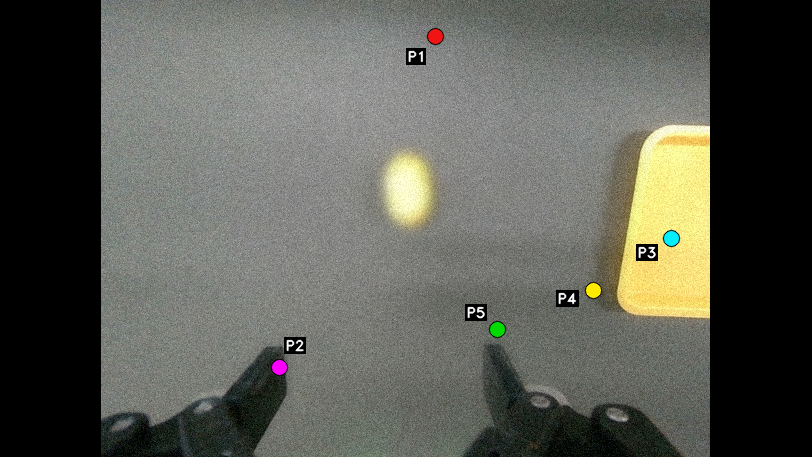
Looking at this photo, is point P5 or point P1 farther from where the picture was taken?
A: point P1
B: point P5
B
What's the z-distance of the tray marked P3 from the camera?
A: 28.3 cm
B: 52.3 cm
B
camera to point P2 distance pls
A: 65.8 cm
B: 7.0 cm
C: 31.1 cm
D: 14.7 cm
D
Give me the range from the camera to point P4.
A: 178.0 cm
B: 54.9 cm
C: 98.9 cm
B
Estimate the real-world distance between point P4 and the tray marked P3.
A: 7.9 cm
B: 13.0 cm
B
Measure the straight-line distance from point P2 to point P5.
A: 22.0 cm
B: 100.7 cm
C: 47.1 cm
C
